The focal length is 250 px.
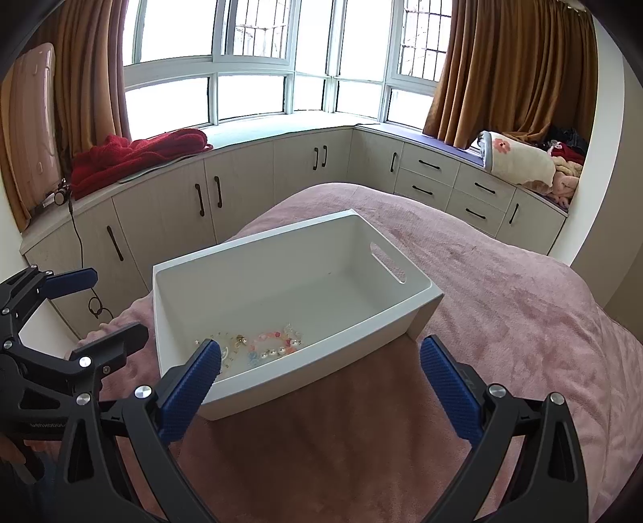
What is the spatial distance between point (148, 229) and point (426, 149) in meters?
1.421

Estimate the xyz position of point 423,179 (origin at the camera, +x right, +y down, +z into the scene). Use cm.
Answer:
(61.0, -52.8, 132.6)

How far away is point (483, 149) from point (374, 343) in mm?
1387

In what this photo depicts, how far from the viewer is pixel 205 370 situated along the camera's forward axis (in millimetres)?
93

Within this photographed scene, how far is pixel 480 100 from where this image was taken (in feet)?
3.693

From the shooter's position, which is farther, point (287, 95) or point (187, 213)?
point (287, 95)

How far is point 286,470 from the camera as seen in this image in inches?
7.34

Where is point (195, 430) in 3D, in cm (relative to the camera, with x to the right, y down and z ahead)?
(-14.1, 18.1, 20.3)

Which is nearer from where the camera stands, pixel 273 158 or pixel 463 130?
pixel 273 158

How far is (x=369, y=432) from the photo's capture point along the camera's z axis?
22.1 cm

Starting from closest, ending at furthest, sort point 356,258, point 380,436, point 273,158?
1. point 380,436
2. point 356,258
3. point 273,158

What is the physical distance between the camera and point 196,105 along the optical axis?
3.653 ft

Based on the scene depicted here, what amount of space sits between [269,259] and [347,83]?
2260 millimetres

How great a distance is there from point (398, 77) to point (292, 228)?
2015mm

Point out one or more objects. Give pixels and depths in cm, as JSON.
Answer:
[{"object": "red blanket", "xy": [136, 157], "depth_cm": 57.1}]

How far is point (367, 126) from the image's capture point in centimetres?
144.5

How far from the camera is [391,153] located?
4.463ft

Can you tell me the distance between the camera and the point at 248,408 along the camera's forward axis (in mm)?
231
